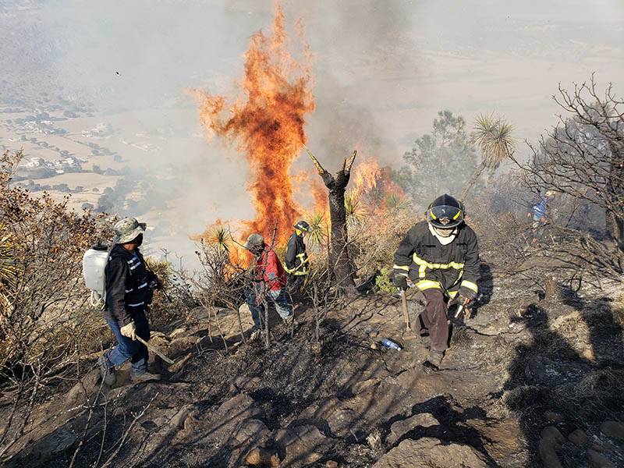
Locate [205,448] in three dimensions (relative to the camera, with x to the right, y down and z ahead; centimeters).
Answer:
(-91, 183, 329)

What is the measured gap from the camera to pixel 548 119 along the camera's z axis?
239 ft

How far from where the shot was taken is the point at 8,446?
2.33 m

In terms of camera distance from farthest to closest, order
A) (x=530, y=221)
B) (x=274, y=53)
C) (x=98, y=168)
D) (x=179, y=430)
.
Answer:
1. (x=98, y=168)
2. (x=274, y=53)
3. (x=530, y=221)
4. (x=179, y=430)

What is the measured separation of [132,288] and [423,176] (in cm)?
2885

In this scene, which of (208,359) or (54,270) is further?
(54,270)

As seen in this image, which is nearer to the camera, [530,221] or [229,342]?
[229,342]

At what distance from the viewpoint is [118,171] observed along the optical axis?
74625 mm

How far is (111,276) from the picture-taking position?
4.20 m

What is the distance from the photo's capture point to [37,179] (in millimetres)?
64750

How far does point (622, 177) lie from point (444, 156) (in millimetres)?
27227

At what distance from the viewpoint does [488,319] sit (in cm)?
549

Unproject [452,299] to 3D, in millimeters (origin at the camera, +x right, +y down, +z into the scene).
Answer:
(1791, 843, 4941)

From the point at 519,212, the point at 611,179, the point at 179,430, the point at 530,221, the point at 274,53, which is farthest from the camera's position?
the point at 519,212

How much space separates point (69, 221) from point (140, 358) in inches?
195

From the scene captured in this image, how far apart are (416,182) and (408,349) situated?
2667 cm

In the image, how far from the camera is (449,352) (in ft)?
15.2

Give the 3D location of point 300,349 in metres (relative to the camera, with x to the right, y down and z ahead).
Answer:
(-0.15, 1.49, 5.02)

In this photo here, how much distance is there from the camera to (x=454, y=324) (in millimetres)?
5152

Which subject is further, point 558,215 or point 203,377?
point 558,215

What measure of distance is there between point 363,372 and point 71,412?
128 inches

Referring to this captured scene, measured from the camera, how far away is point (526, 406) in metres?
3.21

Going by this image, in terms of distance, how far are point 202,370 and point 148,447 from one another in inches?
53.6
